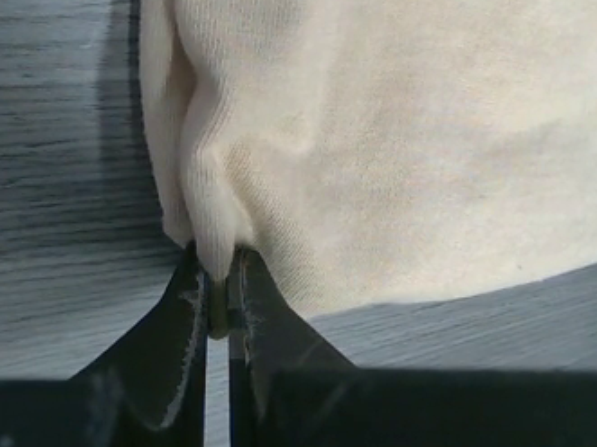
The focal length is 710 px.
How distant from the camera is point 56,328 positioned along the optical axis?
0.139 metres

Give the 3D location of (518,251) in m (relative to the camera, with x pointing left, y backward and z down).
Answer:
(-0.060, -0.201, 0.007)

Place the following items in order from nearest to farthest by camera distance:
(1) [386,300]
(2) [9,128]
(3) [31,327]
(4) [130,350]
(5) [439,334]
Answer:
(4) [130,350] < (2) [9,128] < (3) [31,327] < (1) [386,300] < (5) [439,334]

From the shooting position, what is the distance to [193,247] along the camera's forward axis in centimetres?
13.9

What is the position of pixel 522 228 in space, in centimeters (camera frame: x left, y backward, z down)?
(-6.0, -19.8, 0.1)

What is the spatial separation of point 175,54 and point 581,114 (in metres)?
0.121

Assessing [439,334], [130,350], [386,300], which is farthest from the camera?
[439,334]

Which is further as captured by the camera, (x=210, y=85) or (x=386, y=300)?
(x=386, y=300)

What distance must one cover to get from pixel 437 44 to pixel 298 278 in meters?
0.059

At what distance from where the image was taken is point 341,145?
15.0cm

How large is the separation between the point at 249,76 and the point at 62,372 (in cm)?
7.2

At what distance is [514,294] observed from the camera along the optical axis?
24.2cm

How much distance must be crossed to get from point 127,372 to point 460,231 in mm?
117

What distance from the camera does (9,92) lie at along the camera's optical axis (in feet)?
0.366

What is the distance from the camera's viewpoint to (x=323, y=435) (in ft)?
0.110

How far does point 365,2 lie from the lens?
0.458 feet

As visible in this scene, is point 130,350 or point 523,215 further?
point 523,215

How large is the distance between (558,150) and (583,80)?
0.064ft

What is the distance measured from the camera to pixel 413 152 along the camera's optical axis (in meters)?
0.163

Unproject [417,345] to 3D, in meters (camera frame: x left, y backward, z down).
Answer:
(-0.035, -0.220, 0.036)

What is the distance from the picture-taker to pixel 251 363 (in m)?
0.086

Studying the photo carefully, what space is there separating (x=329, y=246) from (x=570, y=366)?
0.588 feet

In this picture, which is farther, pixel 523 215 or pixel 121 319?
pixel 523 215
